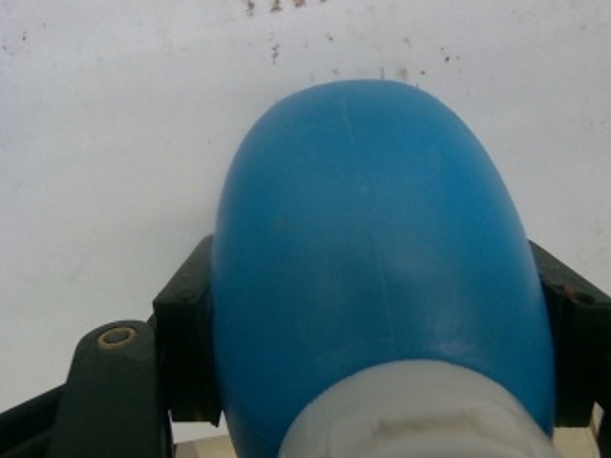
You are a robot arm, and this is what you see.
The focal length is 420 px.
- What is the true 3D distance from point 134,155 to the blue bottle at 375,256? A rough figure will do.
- Approx. 20 cm
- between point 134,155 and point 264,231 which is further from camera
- Point 134,155
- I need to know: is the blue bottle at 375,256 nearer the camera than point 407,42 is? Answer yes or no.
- Yes
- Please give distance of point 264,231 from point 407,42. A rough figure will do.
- Approx. 18 cm
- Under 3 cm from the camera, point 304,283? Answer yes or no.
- No
